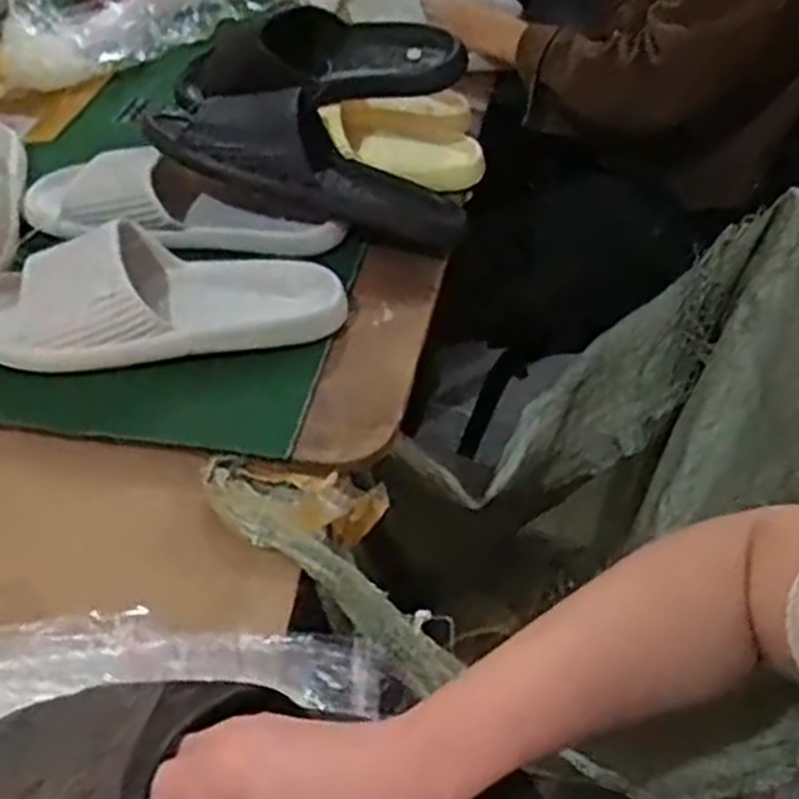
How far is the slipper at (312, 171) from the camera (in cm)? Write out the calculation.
Edge pixels: (143, 120), (464, 232)
Actual span across the view ≈ 28.7 cm
Apparent span = √((464 - 143)² + (232 - 120)²) = 340 px
Focal length ≈ 900 px
Distance = focal length × actual span / apparent span = 900 × 28.7 / 340 = 76.0 cm
